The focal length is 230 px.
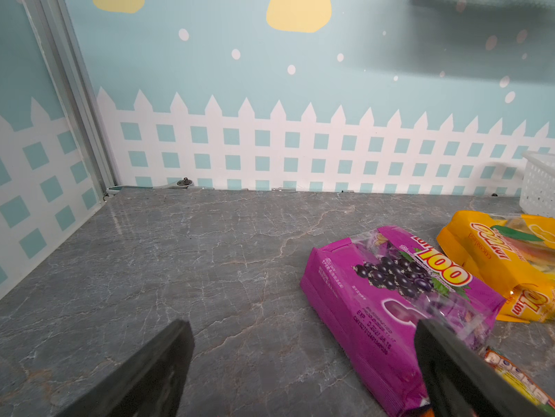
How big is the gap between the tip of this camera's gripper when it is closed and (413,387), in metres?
0.115

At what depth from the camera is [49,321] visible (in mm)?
251

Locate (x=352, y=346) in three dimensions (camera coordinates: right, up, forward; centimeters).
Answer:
(6.4, -10.7, 19.1)

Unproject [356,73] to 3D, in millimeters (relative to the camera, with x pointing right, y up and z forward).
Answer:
(148, 233, 412)

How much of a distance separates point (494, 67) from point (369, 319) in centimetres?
54.0

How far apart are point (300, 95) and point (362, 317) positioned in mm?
375

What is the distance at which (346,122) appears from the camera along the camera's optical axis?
1.489 feet

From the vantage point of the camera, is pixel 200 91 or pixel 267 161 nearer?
pixel 200 91

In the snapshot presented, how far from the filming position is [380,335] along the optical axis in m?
0.166

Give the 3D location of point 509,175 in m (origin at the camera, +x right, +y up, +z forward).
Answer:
(0.578, 0.076, 0.521)

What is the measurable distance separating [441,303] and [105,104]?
0.563 metres

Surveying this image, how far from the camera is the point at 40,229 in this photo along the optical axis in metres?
0.377

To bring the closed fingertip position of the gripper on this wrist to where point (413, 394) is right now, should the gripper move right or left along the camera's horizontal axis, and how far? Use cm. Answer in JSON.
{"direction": "right", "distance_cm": 8.4}

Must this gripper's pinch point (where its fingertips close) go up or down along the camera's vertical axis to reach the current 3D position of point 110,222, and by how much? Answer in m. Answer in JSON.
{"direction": "up", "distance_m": 0.029}

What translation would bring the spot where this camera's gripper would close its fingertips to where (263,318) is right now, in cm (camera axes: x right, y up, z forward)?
(-2.3, -6.0, 15.4)

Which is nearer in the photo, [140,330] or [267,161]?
[140,330]

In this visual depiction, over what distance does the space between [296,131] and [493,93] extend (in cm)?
41.2

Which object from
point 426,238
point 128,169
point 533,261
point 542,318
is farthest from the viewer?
point 128,169

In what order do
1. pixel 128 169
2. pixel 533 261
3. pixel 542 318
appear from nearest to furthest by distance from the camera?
pixel 542 318 < pixel 533 261 < pixel 128 169

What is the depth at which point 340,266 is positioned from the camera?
0.222 metres

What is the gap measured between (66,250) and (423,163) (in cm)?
64.6

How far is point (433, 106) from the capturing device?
44.2 cm

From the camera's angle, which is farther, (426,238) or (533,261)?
(426,238)

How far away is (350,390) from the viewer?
19.6 centimetres

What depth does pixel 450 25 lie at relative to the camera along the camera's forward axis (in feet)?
1.232

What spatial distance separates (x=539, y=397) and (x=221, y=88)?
0.522 metres

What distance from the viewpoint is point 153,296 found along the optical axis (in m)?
0.274
